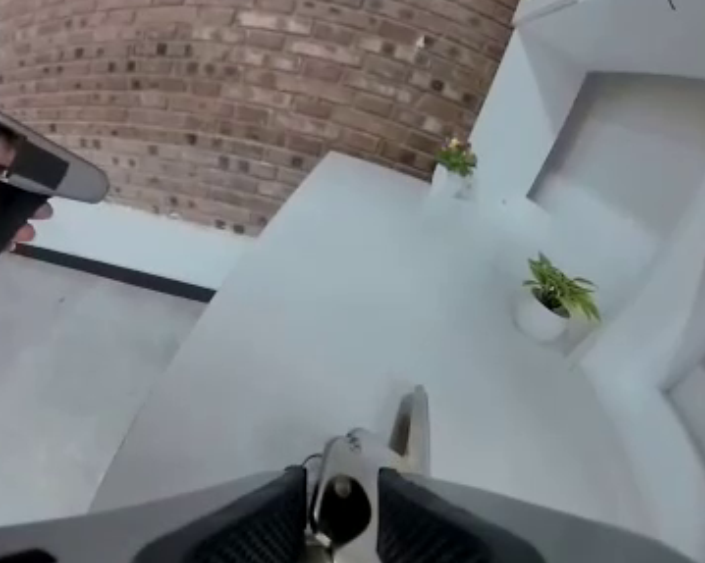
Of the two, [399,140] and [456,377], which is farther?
[399,140]

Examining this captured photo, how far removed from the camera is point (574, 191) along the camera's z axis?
0.693 m

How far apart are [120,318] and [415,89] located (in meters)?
1.346

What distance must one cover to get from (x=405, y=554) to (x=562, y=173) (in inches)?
38.98

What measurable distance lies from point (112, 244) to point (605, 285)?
169.9cm

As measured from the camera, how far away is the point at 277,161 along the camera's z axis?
0.967m

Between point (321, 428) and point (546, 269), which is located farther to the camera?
point (546, 269)

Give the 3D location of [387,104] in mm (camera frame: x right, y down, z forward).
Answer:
(108, -547, 864)

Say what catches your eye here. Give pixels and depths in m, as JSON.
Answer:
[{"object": "clip", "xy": [354, 460], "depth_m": 0.103}]

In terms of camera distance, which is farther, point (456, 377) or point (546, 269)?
point (546, 269)

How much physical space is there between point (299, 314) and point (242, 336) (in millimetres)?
48

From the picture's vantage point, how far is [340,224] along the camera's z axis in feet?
1.277

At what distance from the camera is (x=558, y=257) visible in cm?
67.6

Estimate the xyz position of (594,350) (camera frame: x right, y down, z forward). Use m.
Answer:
(0.257, 0.065, 0.259)

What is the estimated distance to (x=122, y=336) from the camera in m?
0.951

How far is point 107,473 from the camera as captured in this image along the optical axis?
3.59 inches

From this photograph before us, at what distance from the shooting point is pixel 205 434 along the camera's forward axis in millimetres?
125

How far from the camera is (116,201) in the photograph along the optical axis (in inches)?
40.40
